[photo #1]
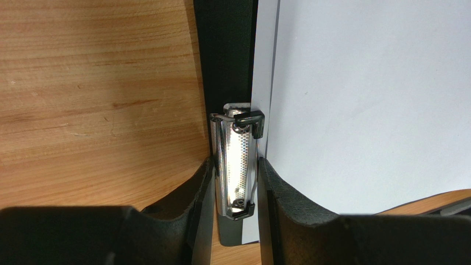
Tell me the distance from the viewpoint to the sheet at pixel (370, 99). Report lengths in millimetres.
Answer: I'd say 168 millimetres.
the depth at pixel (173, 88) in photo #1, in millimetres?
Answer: 116 millimetres from the camera.
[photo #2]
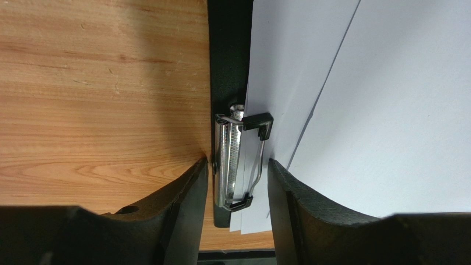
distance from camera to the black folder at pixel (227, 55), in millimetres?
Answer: The camera is 97 millimetres from the black folder at pixel (227, 55).
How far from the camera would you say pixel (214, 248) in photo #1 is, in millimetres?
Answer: That's 226 millimetres.
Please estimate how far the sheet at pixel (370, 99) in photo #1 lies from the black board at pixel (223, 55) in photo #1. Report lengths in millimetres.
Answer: It comes to 115 millimetres.
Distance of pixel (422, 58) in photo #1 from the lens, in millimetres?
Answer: Close to 159 millimetres.
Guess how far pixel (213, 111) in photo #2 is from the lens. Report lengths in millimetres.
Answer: I'd estimate 119 millimetres.
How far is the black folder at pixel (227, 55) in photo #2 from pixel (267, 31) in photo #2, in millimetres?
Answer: 19 millimetres
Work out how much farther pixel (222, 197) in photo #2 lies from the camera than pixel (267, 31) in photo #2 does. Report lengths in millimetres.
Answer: Close to 81 millimetres.
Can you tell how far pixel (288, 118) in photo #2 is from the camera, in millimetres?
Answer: Estimated at 127 millimetres.
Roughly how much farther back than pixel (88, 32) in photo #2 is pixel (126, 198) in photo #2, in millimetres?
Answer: 92 millimetres behind.
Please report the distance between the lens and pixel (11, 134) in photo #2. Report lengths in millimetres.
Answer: About 119 millimetres from the camera.
